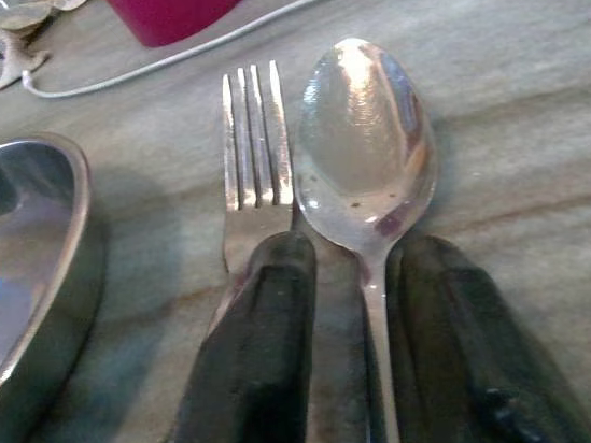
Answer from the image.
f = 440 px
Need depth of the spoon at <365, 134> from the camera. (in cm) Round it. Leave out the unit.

12

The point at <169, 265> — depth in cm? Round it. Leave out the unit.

13

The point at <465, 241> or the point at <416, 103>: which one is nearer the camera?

point at <465, 241>

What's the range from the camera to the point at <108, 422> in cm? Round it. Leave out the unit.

11

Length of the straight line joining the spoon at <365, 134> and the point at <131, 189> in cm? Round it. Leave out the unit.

9

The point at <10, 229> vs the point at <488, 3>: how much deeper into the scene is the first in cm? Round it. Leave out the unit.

3

